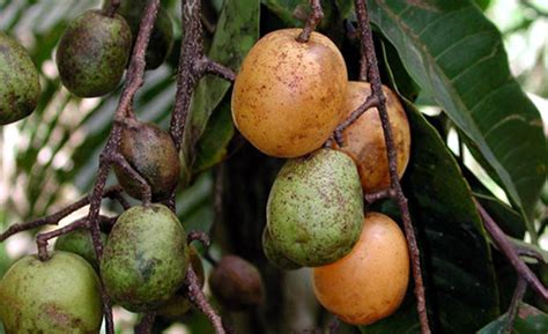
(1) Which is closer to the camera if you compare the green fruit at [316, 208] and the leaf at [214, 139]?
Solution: the green fruit
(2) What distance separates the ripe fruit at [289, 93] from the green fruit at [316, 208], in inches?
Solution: 1.4 inches
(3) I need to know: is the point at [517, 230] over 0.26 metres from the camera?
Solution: yep
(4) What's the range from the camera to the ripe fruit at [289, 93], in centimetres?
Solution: 47.1 centimetres
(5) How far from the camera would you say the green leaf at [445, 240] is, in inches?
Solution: 22.4 inches
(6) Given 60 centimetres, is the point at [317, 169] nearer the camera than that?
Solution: yep
